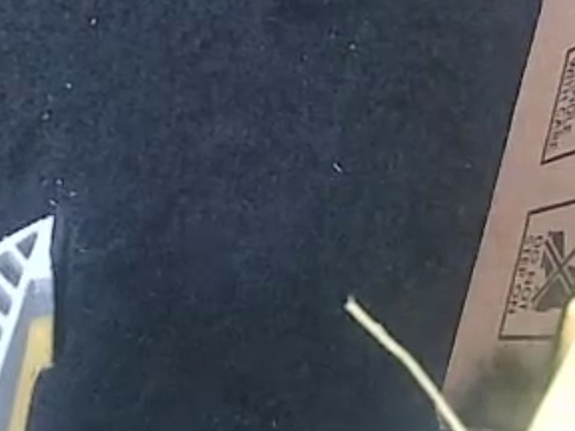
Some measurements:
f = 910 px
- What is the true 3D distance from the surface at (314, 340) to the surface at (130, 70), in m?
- around 0.059 metres
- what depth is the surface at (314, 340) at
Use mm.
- around 166 millimetres
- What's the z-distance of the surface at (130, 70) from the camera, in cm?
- around 16.2 centimetres
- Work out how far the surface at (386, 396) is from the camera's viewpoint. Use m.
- around 0.169 metres
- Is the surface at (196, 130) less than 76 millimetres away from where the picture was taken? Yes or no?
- no
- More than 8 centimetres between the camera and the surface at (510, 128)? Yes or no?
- yes
